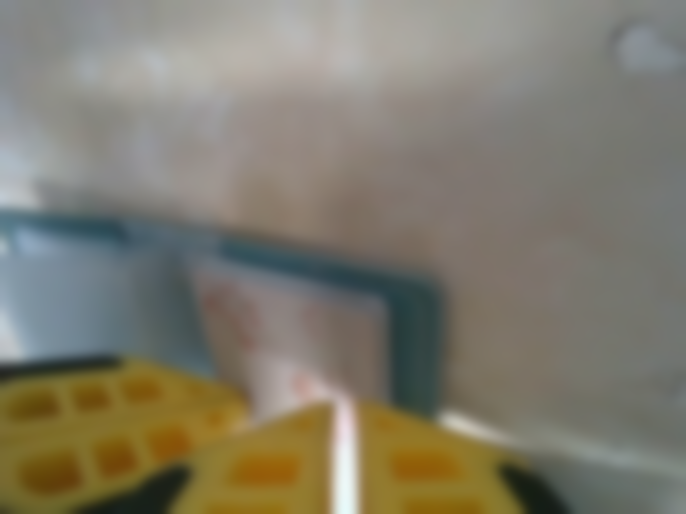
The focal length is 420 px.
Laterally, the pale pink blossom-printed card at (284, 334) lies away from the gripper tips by 0.015 m to the left.
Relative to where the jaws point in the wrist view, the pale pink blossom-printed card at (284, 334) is 0.012 m up.
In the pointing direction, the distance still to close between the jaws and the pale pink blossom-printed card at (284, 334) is 0.016 m.
